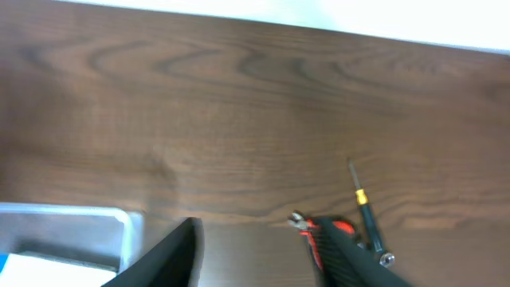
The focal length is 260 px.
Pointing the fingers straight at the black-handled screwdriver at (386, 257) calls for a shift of 211 mm to the right and 264 mm down.
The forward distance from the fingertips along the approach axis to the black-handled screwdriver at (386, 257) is 224 mm.
